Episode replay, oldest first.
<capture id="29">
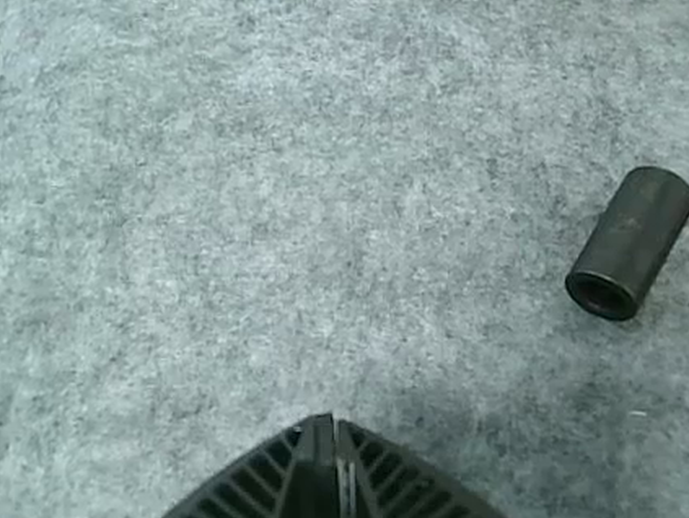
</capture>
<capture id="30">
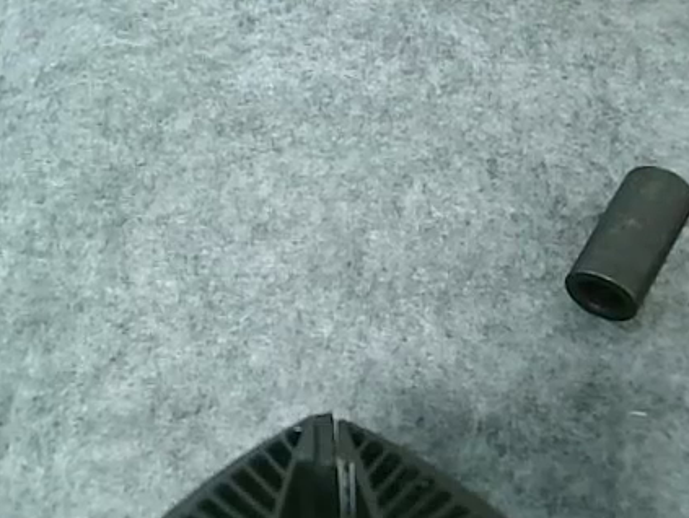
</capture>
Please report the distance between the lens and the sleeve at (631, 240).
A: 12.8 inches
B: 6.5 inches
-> B
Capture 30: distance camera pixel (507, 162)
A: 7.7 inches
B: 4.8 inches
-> A
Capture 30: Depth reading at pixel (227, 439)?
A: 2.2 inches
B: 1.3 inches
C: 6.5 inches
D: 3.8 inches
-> C
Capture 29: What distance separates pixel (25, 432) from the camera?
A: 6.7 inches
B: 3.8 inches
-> A
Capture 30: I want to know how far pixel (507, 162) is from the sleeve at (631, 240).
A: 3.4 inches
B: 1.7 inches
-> B
